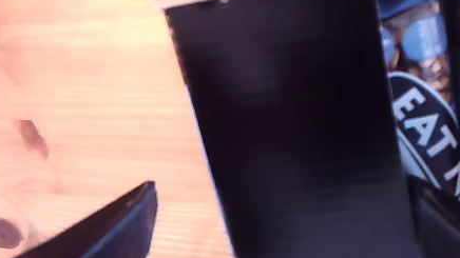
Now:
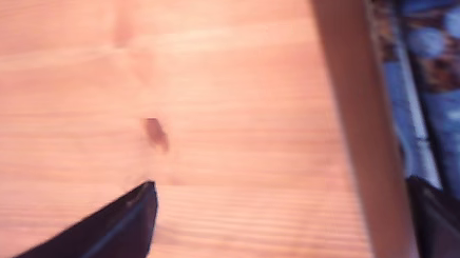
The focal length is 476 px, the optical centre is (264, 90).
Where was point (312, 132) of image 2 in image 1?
hidden
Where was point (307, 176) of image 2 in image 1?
[200, 189]
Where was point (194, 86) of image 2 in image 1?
[71, 86]
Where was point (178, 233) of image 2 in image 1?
hidden
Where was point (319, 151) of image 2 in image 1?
hidden
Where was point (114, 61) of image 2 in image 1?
out of view
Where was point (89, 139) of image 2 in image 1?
out of view
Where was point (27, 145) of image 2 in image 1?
out of view
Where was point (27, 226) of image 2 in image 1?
out of view
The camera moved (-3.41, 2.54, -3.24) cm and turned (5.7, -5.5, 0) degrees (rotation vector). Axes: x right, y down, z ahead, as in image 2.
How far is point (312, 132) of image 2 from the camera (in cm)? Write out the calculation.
In image 1: hidden, so can't triangulate
Depth by eye ~ 26.5 cm
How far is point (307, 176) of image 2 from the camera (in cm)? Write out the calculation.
In image 1: (200, 189)
Lens distortion: small
With the camera's turn undone = (200, 189) rotated by (-5.7, 5.5, 0) degrees = (245, 239)
Parallax in y = 239 - 176 = 63 px
Pixels from centre = 239 - 90 = 149 px
Depth = (focal length * move down - pixels from centre * move ahead) / parallax = (476 * 2.54 - 149 * (-3.24)) / 63 = (1209.04 - (-482.76)) / 63 = 1691.8 / 63 = 26.9 cm
